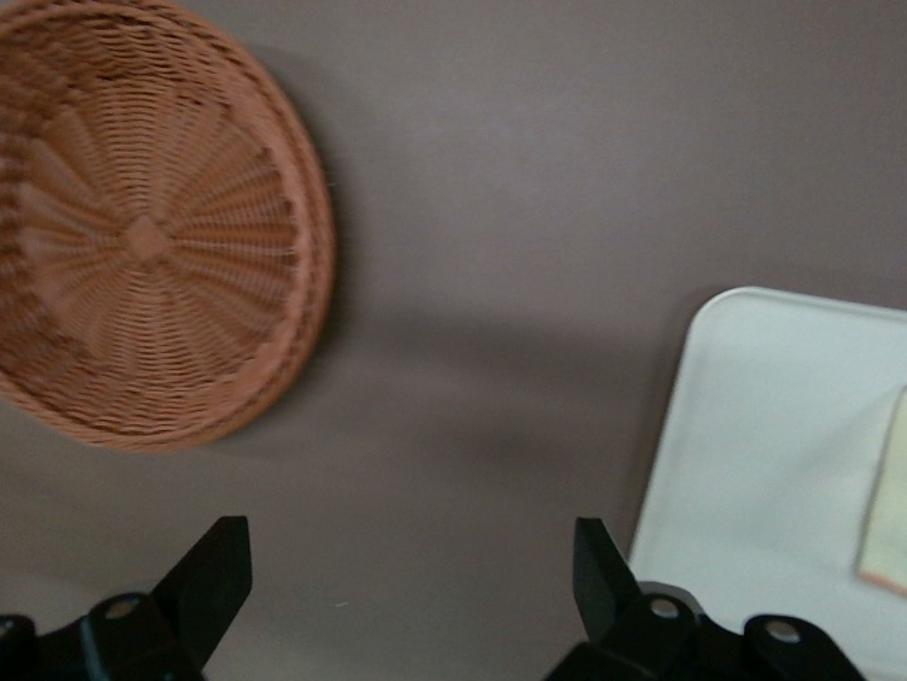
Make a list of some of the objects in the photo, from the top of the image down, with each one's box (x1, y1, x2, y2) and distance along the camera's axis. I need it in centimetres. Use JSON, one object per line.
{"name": "brown wicker basket", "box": [0, 0, 334, 451], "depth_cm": 39.1}
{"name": "white plastic tray", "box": [631, 288, 907, 681], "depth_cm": 37.9}

